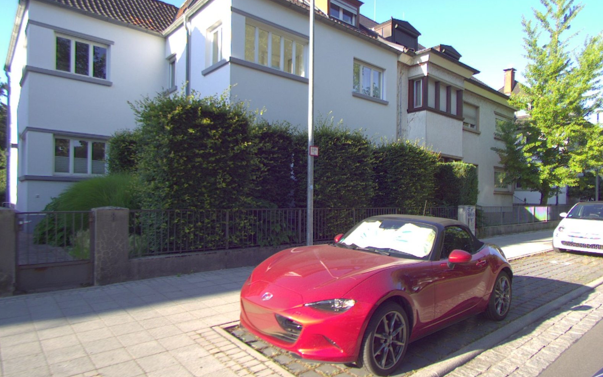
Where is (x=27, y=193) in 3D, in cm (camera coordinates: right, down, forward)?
(-814, 13, 1107)

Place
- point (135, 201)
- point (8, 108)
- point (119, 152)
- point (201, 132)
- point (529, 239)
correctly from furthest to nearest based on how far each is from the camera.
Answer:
point (8, 108) → point (529, 239) → point (119, 152) → point (135, 201) → point (201, 132)

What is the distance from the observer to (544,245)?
1154 cm

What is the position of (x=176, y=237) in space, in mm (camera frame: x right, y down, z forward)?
(-2180, 818, 6511)

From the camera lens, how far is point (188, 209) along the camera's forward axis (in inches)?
261

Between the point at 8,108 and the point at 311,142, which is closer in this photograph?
the point at 311,142

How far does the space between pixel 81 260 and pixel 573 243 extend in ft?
38.4

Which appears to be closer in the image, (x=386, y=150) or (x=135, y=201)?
(x=135, y=201)

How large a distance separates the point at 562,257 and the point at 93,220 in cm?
1069

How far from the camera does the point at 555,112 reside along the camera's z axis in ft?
63.1

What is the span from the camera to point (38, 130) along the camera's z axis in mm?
11299

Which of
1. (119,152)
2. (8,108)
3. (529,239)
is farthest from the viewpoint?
(8,108)

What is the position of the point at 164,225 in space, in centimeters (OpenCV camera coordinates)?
(-234, 61, 639)

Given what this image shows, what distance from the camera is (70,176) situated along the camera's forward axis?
464 inches

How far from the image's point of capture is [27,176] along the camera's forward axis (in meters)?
11.1

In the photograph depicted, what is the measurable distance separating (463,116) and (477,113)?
3975 mm

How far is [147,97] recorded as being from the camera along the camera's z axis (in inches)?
259

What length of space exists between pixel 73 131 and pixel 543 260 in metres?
13.8

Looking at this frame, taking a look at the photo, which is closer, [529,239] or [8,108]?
[529,239]

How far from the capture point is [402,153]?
11.2 m

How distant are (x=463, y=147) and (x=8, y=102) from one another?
21011 millimetres

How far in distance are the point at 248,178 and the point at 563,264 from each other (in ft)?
23.8

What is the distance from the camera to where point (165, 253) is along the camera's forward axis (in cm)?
629
